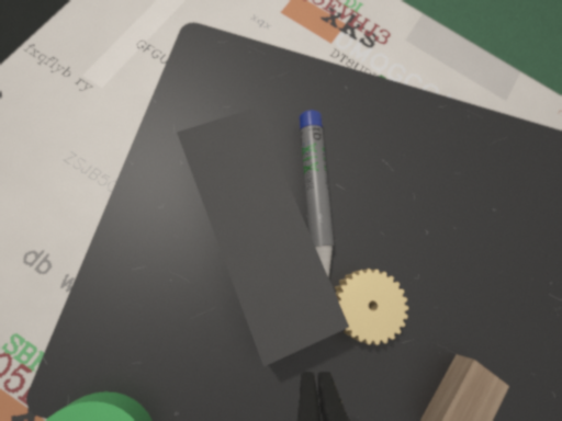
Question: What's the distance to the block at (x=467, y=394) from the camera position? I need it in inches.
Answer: 8.0 inches

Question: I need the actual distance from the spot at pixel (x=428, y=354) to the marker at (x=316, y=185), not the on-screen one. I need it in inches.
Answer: 5.3 inches

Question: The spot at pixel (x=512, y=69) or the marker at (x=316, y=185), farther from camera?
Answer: The spot at pixel (x=512, y=69)

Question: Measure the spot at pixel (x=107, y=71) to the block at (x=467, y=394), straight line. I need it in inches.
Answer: 12.9 inches

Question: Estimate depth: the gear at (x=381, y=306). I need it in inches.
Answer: 8.4 inches

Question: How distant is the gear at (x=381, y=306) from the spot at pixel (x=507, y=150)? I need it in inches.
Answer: 6.7 inches

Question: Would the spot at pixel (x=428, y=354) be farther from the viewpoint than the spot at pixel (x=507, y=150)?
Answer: No

